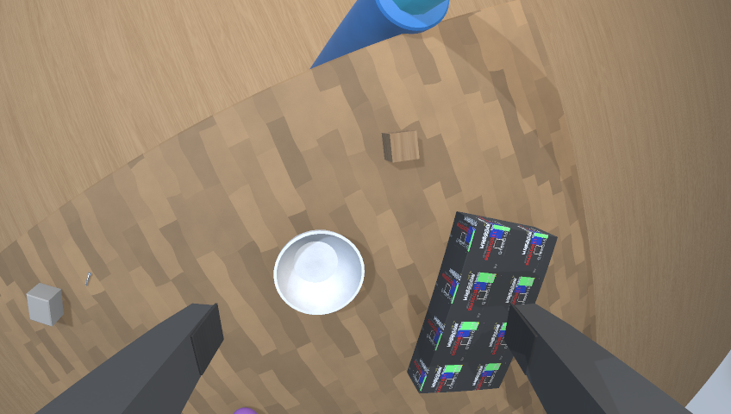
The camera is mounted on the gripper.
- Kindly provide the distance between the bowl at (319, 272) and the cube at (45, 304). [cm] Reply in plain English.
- Roughly 34.7 centimetres in a straight line.
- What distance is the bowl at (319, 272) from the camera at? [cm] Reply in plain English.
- 41.9 centimetres or so.
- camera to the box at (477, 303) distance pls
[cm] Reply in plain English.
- Roughly 42.7 centimetres from the viewpoint.
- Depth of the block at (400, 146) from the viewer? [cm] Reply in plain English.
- It's roughly 38.1 centimetres from the lens.
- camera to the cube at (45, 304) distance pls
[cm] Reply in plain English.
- It's about 31.1 centimetres away.
